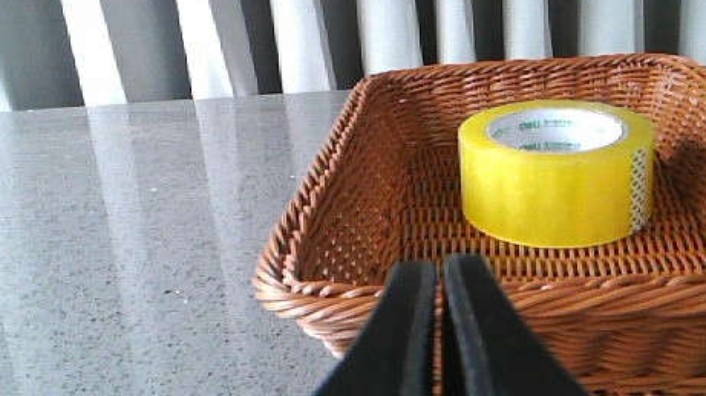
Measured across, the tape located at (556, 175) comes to 0.10 metres.
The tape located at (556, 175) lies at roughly 0.38 metres from the camera.
